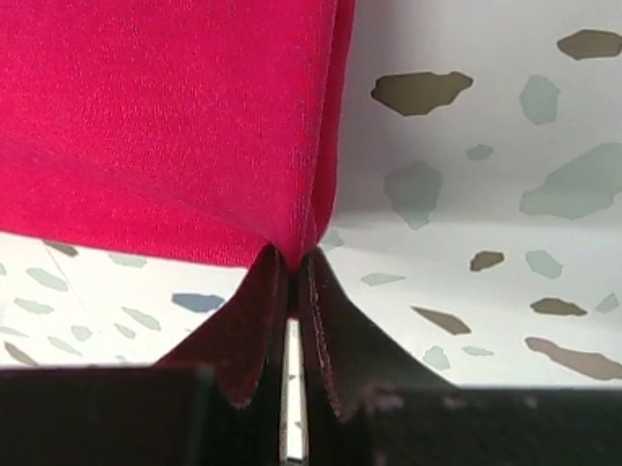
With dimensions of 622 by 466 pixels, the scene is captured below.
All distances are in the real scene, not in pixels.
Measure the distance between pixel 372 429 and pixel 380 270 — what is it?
0.14m

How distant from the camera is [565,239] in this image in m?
0.15

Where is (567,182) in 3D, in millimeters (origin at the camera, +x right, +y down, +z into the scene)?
(53, -11, 133)

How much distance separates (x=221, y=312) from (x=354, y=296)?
0.09 m

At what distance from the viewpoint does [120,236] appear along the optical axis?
170 millimetres

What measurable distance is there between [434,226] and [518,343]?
54 mm

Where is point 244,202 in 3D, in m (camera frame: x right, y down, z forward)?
(-0.015, -0.007, 0.146)

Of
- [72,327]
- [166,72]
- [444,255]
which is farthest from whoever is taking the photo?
[72,327]

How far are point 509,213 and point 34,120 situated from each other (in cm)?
11.0

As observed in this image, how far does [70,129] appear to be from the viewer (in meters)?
0.14

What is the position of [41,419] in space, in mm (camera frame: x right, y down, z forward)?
(-14, 9, 33)

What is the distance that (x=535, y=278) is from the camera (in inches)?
6.29

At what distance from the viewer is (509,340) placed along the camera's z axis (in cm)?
18.4

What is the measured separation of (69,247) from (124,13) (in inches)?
4.10

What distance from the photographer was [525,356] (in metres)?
0.19

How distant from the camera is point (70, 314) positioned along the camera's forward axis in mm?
239

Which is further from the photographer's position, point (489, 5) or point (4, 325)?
point (4, 325)

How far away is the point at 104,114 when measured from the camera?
13.7 cm

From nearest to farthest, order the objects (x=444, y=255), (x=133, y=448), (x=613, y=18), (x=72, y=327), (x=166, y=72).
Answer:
1. (x=133, y=448)
2. (x=613, y=18)
3. (x=166, y=72)
4. (x=444, y=255)
5. (x=72, y=327)

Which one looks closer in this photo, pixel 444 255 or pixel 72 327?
pixel 444 255

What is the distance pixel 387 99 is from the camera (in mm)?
127

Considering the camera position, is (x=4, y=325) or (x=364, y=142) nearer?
(x=364, y=142)

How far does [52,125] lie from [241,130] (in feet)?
0.15
